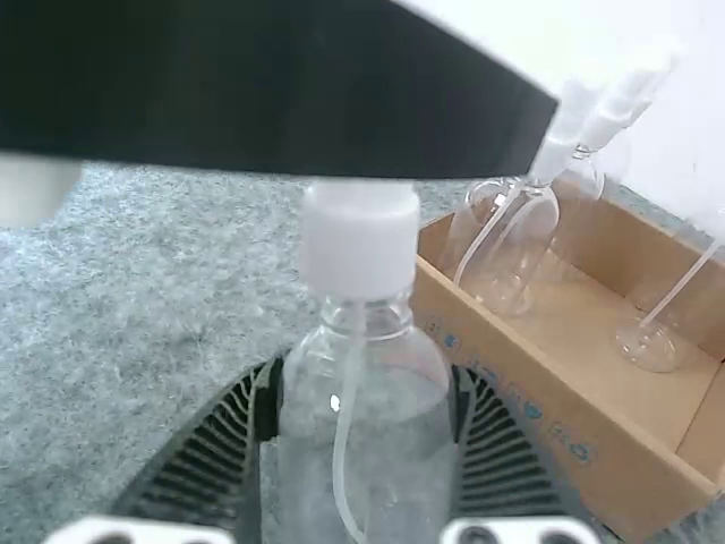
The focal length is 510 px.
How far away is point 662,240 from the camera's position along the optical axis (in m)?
0.316

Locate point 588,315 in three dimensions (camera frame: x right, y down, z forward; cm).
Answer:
(14.0, 2.8, 33.4)

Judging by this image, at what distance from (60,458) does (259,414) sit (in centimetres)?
13.3

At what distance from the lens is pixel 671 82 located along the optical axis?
1.419 feet

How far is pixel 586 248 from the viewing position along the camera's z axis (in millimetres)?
352

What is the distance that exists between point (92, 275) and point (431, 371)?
222 millimetres

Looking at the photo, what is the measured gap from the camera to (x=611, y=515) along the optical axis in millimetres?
222

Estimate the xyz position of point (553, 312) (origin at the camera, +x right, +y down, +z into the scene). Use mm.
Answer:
(116, 25, 329)

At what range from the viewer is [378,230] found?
0.306ft

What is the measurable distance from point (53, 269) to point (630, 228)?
33.6 cm

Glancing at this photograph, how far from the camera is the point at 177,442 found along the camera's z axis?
98mm

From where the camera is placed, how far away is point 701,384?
308 mm

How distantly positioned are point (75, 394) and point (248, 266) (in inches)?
4.35

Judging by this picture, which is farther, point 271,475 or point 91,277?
point 91,277

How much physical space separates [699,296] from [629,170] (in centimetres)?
20.2

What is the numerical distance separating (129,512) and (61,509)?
0.450ft

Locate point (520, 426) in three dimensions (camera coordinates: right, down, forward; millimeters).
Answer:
(30, 31, 103)

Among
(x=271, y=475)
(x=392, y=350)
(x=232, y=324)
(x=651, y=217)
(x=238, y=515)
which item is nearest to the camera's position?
(x=238, y=515)

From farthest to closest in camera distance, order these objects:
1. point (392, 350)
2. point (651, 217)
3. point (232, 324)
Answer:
point (651, 217) > point (232, 324) > point (392, 350)

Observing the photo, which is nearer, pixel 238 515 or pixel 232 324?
pixel 238 515

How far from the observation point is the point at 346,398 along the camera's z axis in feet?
0.372

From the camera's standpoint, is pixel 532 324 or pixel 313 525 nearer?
pixel 313 525

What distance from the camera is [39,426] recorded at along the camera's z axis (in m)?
0.206
